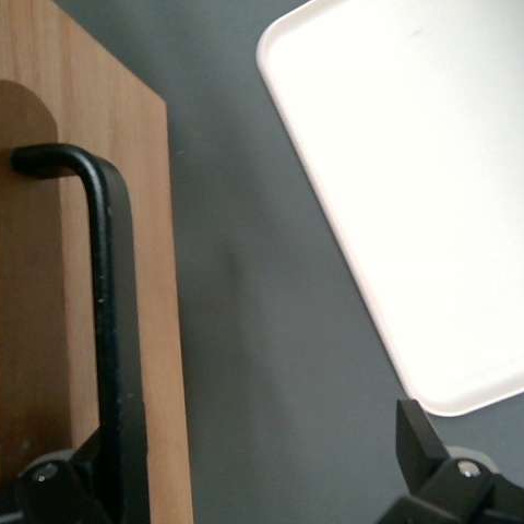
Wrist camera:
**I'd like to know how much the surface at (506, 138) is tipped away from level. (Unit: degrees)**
0°

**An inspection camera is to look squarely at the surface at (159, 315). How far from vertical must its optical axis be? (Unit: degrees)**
86°

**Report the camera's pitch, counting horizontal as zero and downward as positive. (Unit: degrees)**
74°

